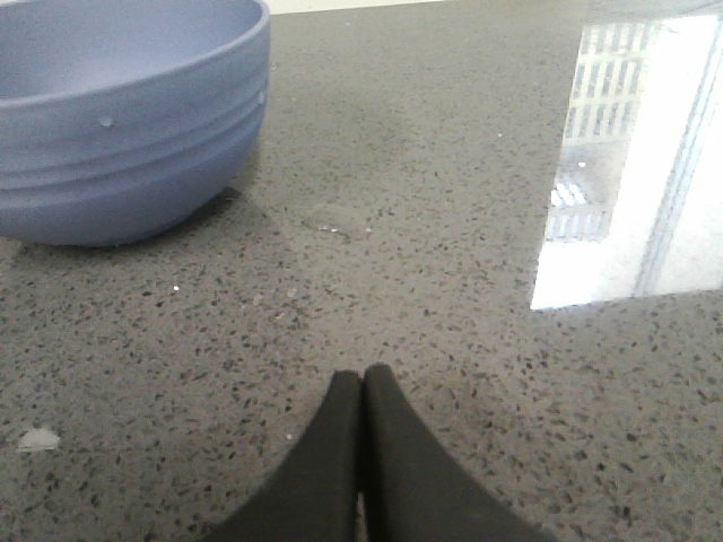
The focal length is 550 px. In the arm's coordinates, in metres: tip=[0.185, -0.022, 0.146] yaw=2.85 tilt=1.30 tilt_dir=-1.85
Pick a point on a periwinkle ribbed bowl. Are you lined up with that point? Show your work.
Periwinkle ribbed bowl: pixel (119, 119)
Going straight down, the gripper lands at: (378, 492)
Gap right in the picture ≈ -0.067 m
Gap up in the picture ≈ 0.079 m
Picture right, in the arm's axes = (cos(yaw), sin(yaw)) = (cos(2.85), sin(2.85)) = (-0.958, 0.287)
Picture up, in the arm's axes = (-sin(yaw), cos(yaw)) = (-0.287, -0.958)
Move = gap right · picture right + gap up · picture up = -0.067 · (-0.958, 0.287) + 0.079 · (-0.287, -0.958) = (0.042, -0.095) m
Goal = tip + move = (0.185, -0.022) + (0.042, -0.095) = (0.227, -0.117) m
Length of the move = √(0.042² + (-0.095)²) = 0.104 m
Lined up (within 0.02 m)? 0.104 ≥ 0.02, so no
